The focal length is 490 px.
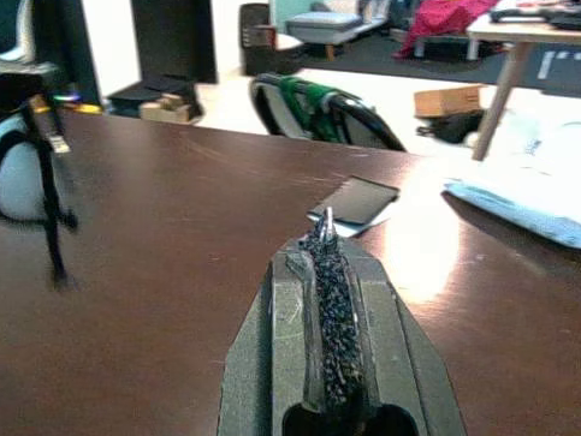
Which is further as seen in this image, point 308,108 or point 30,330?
point 308,108

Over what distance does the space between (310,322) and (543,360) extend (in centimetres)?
27.2

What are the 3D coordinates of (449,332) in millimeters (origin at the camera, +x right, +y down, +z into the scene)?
(101, 72, 319)

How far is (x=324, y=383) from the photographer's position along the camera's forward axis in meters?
0.072

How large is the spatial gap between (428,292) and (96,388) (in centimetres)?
22.8

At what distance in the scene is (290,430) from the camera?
0.069 meters

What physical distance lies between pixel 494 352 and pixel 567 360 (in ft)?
0.131

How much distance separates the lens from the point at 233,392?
0.071 metres

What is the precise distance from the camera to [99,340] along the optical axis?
1.028 ft

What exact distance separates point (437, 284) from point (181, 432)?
0.207 meters

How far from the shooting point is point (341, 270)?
0.091 m

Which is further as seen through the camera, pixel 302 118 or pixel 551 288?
pixel 302 118

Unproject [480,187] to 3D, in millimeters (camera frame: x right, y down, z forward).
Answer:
(177, -29, 461)

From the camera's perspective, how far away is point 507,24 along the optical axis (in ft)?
4.295

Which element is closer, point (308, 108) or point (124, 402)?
point (124, 402)

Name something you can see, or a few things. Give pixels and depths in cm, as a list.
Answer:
- keys (327, 222): 10.9 cm

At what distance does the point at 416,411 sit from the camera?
0.068 m

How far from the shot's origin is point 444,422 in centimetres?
6.8
